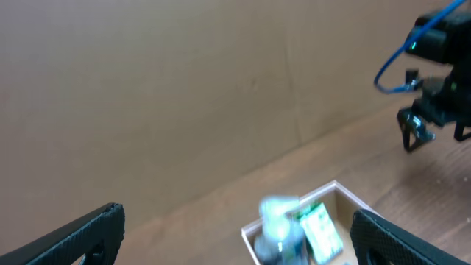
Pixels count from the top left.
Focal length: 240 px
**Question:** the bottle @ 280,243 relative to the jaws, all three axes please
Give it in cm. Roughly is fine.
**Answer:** Right: 6 cm, then down: 22 cm, then forward: 16 cm

